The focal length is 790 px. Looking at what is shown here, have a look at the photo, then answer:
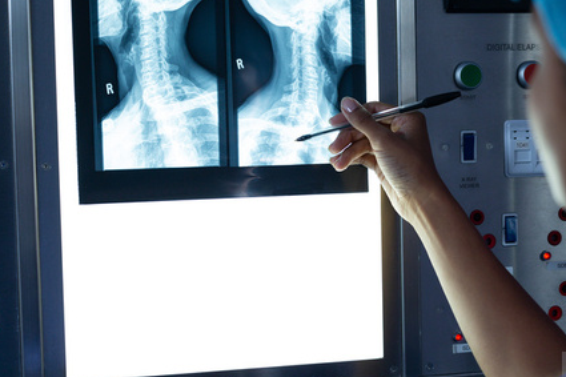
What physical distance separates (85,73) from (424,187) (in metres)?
0.51

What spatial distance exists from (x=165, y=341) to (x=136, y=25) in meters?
0.47

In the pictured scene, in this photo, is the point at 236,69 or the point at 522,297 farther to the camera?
the point at 236,69

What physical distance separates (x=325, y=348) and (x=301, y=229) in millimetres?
191

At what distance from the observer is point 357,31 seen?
1229 millimetres

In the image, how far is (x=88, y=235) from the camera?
1.19 meters

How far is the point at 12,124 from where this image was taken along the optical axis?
1.17 metres

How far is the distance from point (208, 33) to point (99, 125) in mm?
208

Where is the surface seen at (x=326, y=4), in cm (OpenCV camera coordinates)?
(7, -28, 122)

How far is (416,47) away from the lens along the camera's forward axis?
4.05ft

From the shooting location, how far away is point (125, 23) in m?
1.18

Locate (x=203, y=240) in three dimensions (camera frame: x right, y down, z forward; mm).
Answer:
(-119, 78, 1208)

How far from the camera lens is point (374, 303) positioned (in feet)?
4.12

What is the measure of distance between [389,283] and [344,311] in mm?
85

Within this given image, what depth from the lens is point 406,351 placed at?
125 cm

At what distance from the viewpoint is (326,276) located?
1238mm

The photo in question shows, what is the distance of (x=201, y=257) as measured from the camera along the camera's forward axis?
121cm

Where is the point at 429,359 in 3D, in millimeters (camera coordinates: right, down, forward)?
(236, 275, 1262)

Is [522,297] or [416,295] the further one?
[416,295]

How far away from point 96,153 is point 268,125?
0.25 meters
